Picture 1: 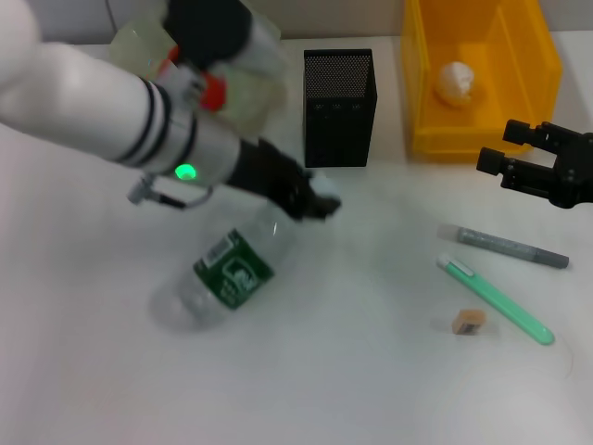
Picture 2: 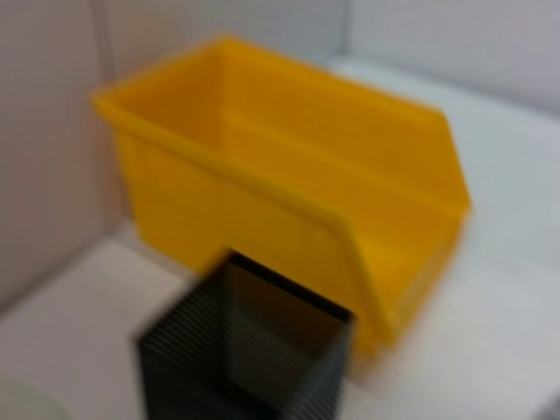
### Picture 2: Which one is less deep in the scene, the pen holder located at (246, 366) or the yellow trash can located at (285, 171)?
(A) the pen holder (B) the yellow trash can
A

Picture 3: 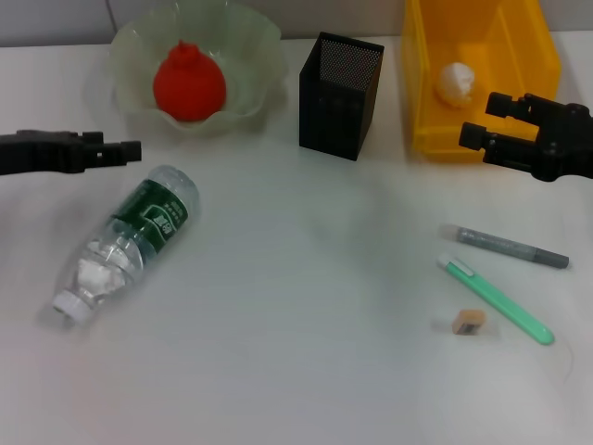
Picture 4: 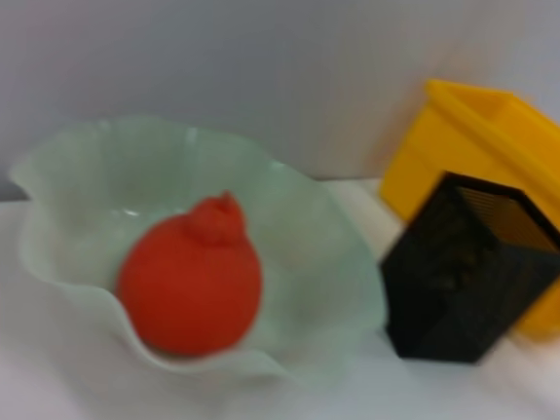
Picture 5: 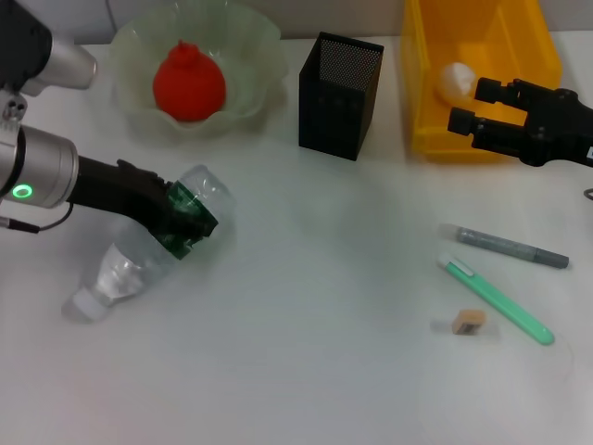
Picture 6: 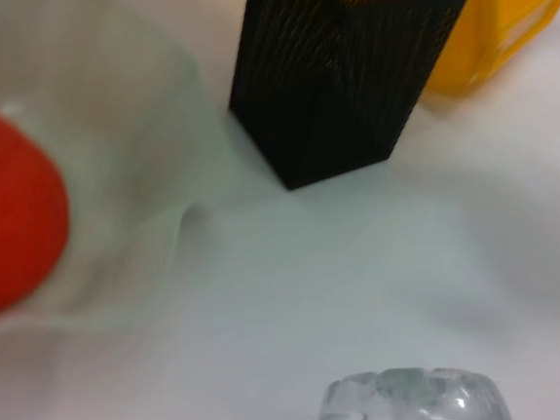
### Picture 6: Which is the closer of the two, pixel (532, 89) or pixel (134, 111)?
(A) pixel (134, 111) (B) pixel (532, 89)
A

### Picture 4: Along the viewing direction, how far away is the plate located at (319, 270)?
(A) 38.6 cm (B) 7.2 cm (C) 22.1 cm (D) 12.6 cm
A

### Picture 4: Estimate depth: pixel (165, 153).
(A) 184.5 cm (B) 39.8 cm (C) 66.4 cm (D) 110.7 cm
B

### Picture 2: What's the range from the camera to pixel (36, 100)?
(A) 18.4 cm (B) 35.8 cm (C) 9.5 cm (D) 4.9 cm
B

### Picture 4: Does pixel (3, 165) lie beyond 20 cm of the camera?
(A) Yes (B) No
A

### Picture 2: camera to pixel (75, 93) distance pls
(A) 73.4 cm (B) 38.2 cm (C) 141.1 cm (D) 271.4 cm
B

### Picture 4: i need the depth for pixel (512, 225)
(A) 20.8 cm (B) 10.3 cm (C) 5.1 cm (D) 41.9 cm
D

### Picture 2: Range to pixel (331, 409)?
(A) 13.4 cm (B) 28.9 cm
B

